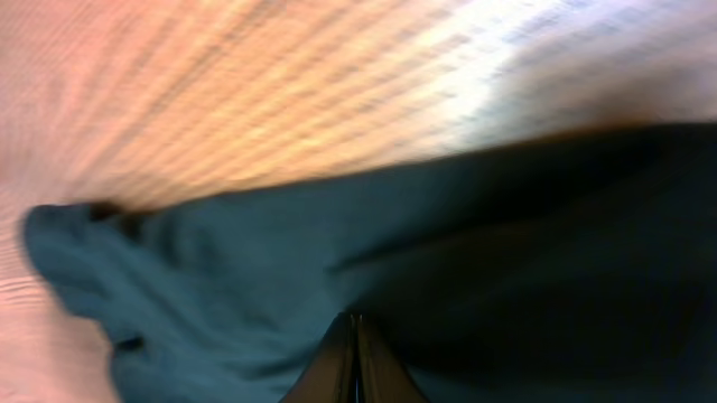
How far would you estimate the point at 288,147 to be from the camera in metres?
0.156

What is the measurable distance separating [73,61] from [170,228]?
130 mm

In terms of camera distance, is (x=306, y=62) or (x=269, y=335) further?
(x=269, y=335)

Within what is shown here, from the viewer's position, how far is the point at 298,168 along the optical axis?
0.156m

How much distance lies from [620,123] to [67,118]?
301 mm

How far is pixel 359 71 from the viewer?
0.131m

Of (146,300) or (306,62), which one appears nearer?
(306,62)

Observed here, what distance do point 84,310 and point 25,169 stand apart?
5.41 inches

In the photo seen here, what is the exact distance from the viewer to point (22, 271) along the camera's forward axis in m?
0.360

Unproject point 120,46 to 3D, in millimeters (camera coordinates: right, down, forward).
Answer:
(-125, -82, 192)

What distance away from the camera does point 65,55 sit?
8.66 inches

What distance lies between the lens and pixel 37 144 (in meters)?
0.272

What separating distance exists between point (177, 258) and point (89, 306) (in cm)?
12.3

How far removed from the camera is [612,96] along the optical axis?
98 millimetres

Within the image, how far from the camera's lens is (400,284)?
0.426 ft

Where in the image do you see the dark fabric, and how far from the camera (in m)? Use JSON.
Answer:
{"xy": [224, 269], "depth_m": 0.171}

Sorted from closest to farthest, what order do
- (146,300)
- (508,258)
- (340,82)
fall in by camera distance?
(508,258) < (340,82) < (146,300)

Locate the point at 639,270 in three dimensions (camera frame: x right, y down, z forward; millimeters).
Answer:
(79, 20, 100)
